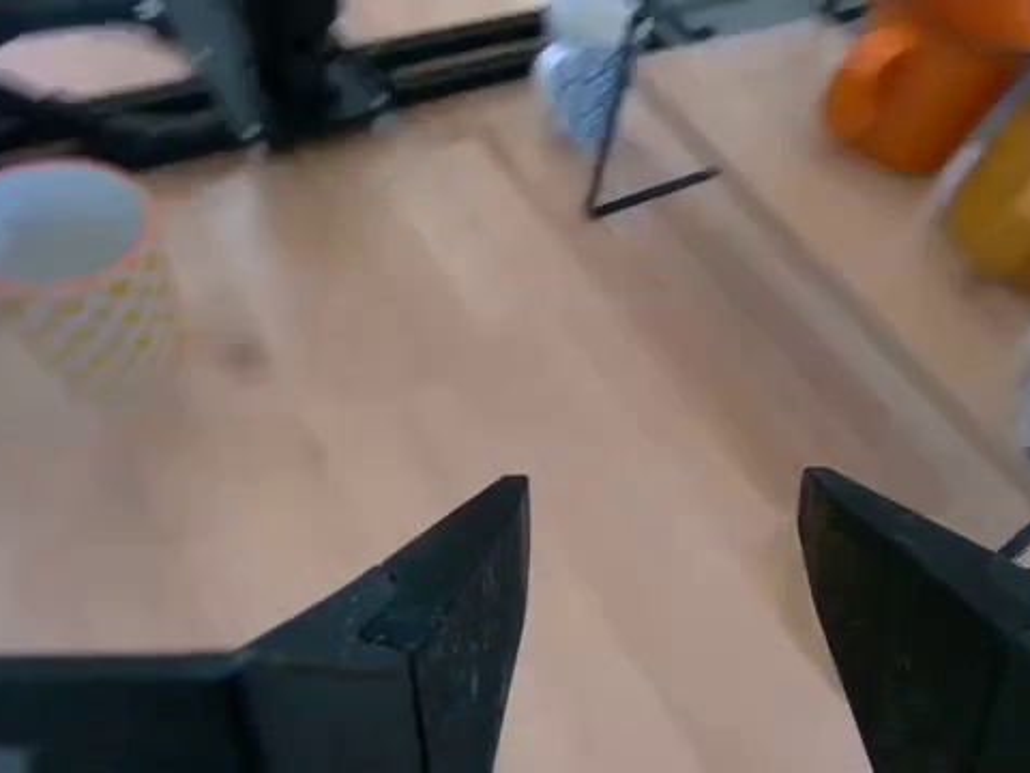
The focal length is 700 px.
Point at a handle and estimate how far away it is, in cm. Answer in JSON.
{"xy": [867, 71], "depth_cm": 39.1}
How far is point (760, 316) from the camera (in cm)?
56.3
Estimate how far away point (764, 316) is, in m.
0.564
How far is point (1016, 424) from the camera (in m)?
0.357
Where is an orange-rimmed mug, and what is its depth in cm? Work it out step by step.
Pixel: (41, 235)
Endpoints: (13, 325), (149, 194)
Size in the image = √((149 − 13)² + (325 − 194)²) = 189 px
True size ≈ 8.7 cm
Depth = focal length × true size / size in the image = 700 × 8.7 / 189 = 32.2 cm
